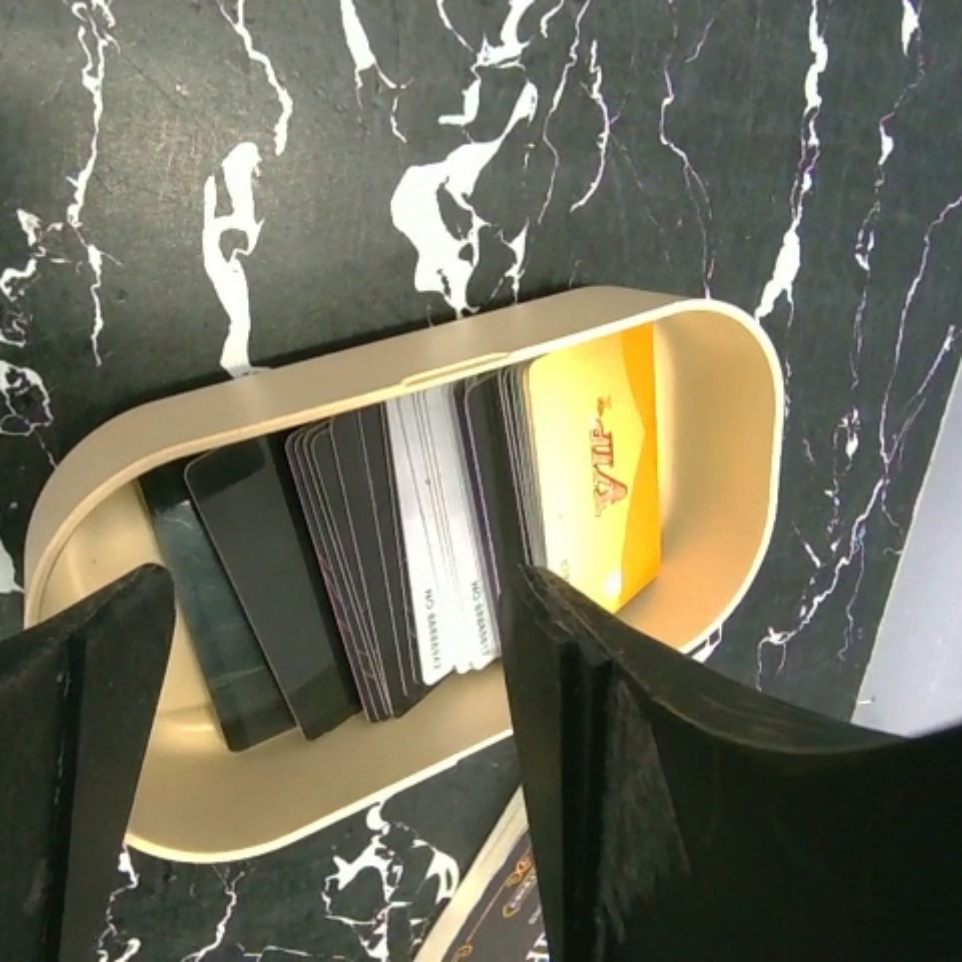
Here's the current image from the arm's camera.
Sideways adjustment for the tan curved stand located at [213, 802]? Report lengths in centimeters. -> Best guess: 3.2 centimeters to the left.
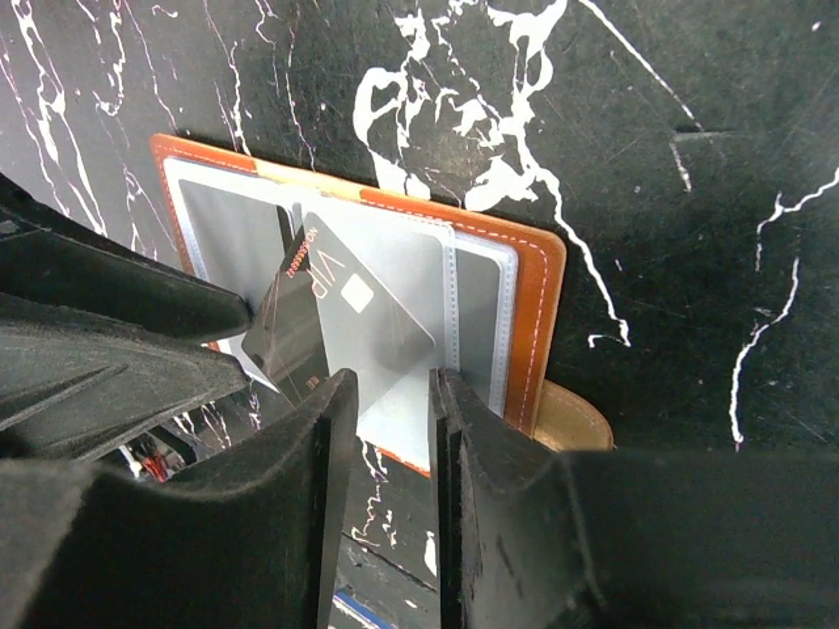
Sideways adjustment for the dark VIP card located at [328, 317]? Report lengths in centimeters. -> Best guess: 2.2 centimeters to the left.
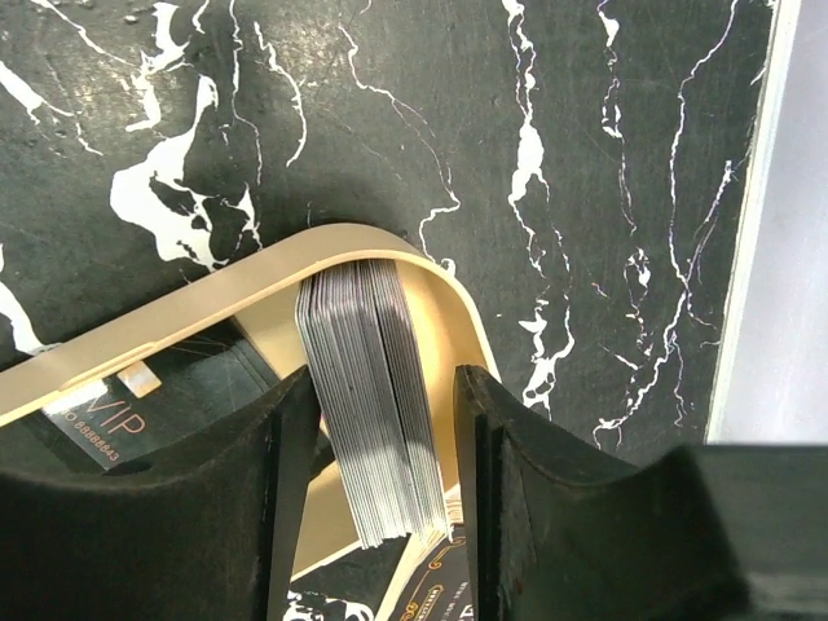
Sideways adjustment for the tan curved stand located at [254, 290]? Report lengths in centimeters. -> Best guess: 3.5 centimeters to the left.
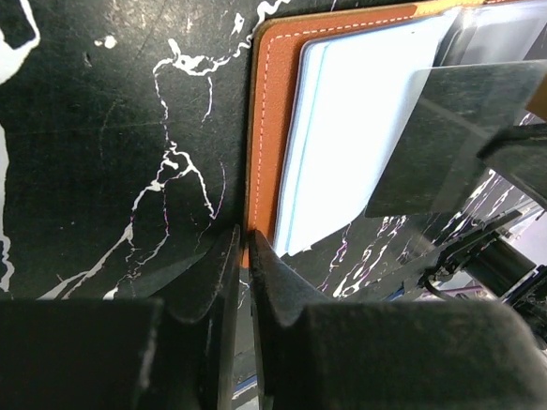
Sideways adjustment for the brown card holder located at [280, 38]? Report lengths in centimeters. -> Best guess: 1.0 centimeters to the right.
